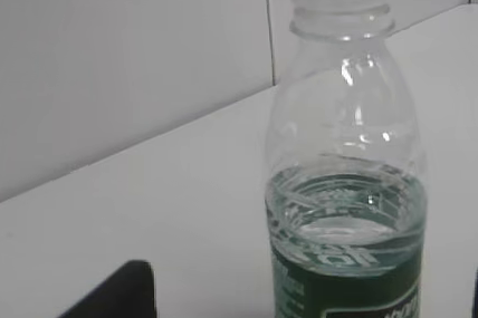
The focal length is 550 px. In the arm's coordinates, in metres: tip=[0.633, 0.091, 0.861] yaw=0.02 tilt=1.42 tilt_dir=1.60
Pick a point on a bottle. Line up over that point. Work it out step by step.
Bottle: at (345, 194)
Going straight down, the gripper lands: below the picture
Gap right in the picture ~ 0.011 m
Gap up in the picture ~ 0.065 m
Picture right, in the arm's axes = (cos(yaw), sin(yaw)) = (cos(0.02), sin(0.02)) = (1.000, 0.020)
Picture up, in the arm's axes = (-sin(yaw), cos(yaw)) = (-0.020, 1.000)
Move = gap right * picture right + gap up * picture up = 0.011 * (1.000, 0.020) + 0.065 * (-0.020, 1.000) = (0.010, 0.065) m
New position = tip + move = (0.633, 0.091) + (0.010, 0.065) = (0.643, 0.156) m
Length of the move = sqrt(0.010**2 + 0.065**2) = 0.066 m
Lined up to begin with (within 0.02 m)? 0.066 >= 0.02, so no
